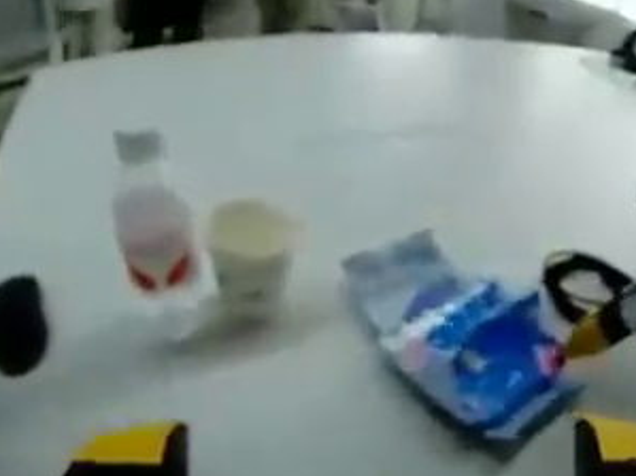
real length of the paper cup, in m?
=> 0.093 m
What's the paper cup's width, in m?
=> 0.056 m
